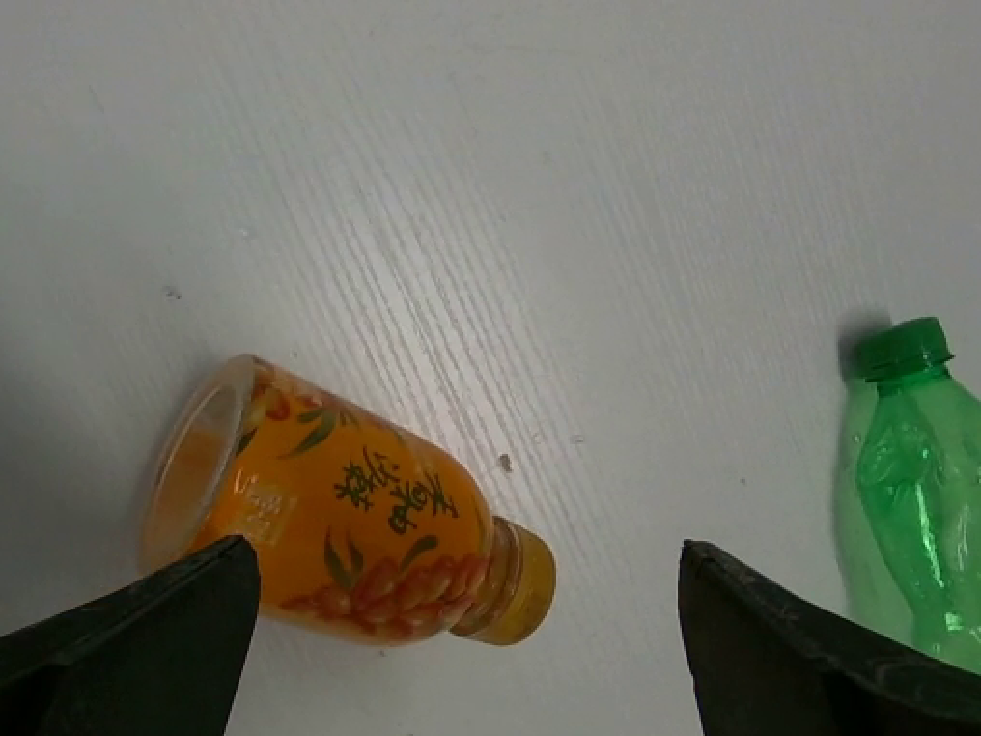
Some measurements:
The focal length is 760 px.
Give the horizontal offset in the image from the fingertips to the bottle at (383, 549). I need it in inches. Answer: 0.9 inches left
